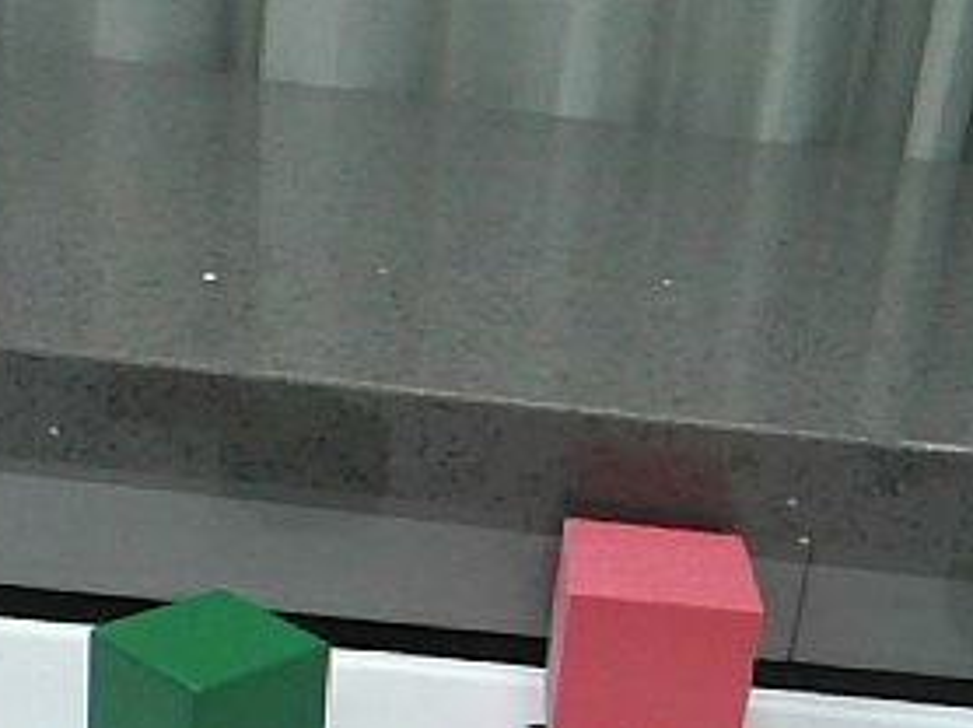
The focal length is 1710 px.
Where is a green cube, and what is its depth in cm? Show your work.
Pixel: (208, 694)
Edges: (89, 719), (323, 719)
Size in pixels = 323 − 89 = 234 px
True size ≈ 6.4 cm
Distance = focal length × true size / size in pixels = 1710 × 6.4 / 234 = 46.8 cm
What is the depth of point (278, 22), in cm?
113.4
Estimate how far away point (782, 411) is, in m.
0.578
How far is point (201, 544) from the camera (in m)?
0.579
